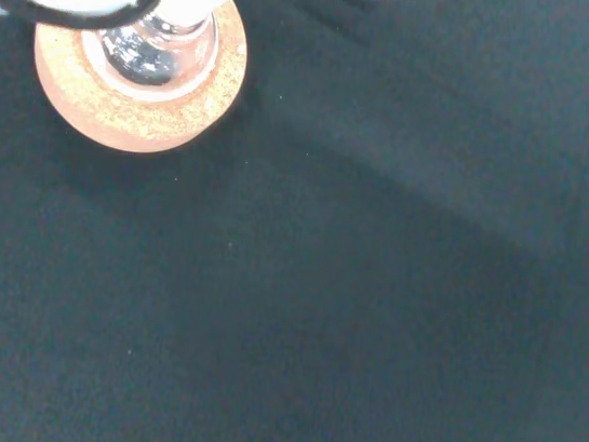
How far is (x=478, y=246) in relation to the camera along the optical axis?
0.339 metres

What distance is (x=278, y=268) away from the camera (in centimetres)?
29.5

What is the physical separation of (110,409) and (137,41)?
0.141m

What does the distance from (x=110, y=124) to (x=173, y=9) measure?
0.056 metres

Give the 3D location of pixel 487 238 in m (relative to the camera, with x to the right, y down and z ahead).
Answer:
(0.101, 0.009, 0.342)

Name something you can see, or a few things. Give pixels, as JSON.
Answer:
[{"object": "cork ring", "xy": [141, 92]}]

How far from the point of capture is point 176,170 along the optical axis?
28.0 centimetres

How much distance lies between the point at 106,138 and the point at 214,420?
12.4 cm

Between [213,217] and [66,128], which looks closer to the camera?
[66,128]

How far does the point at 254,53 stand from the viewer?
29.9 centimetres

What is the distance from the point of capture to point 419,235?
32.6cm

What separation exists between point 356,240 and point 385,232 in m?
0.017

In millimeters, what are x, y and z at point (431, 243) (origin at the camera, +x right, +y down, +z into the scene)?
(69, 11, 328)

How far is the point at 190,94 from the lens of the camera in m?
0.255

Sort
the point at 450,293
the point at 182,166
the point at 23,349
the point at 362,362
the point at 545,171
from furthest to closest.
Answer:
1. the point at 545,171
2. the point at 450,293
3. the point at 362,362
4. the point at 182,166
5. the point at 23,349

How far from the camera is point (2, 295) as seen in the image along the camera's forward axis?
251 mm

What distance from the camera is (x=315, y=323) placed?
30.0cm

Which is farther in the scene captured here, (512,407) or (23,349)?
(512,407)
